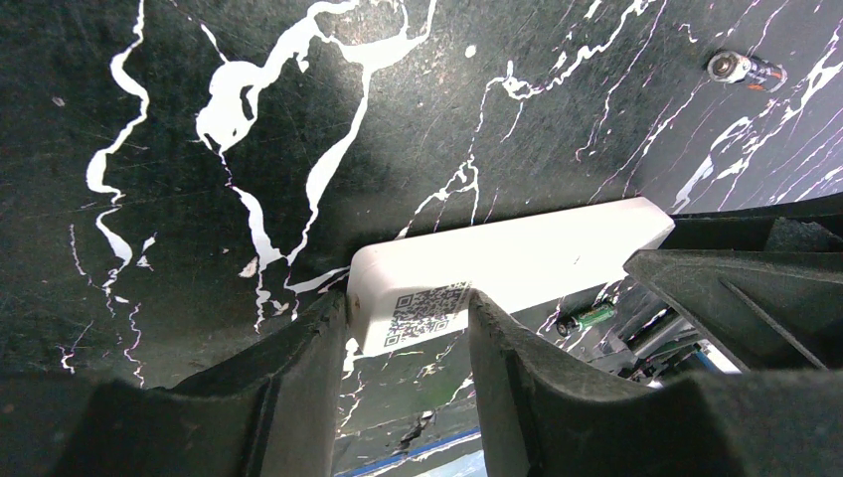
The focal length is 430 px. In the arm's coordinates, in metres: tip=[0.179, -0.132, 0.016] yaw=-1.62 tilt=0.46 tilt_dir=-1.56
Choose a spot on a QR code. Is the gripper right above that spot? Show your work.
QR code: at (425, 312)
Going straight down, the gripper lands at: (407, 293)
Gap right in the picture: about 0.001 m
Gap up in the picture: about 0.004 m
Picture right, in the arm's axes = (cos(yaw), sin(yaw)) = (cos(-1.62), sin(-1.62)) = (-0.049, -0.999)
Picture up, in the arm's axes = (-sin(yaw), cos(yaw)) = (0.999, -0.049)
Move = gap right * picture right + gap up * picture up = 0.001 * (-0.049, -0.999) + 0.004 * (0.999, -0.049) = (0.004, -0.001) m
Target = tip + move = (0.179, -0.132) + (0.004, -0.001) = (0.183, -0.133) m
Distance to move = sqrt(0.004^2 + (-0.001)^2) = 0.004 m
Lined up (within 0.02 m)? 0.004 < 0.02, so yes
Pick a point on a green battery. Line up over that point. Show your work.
Green battery: at (572, 323)
Going straight down, the gripper lands at: (407, 293)
Gap right in the picture: about 0.114 m
Gap up in the picture: about -0.110 m
Picture right, in the arm's axes = (cos(yaw), sin(yaw)) = (cos(-1.62), sin(-1.62)) = (-0.049, -0.999)
Picture up, in the arm's axes = (-sin(yaw), cos(yaw)) = (0.999, -0.049)
Move = gap right * picture right + gap up * picture up = 0.114 * (-0.049, -0.999) + (-0.110) * (0.999, -0.049) = (-0.115, -0.108) m
Target = tip + move = (0.179, -0.132) + (-0.115, -0.108) = (0.064, -0.240) m
Distance to move = sqrt((-0.115)^2 + (-0.108)^2) = 0.158 m
Lined up before the move (within 0.02 m)? 0.158 >= 0.02, so no
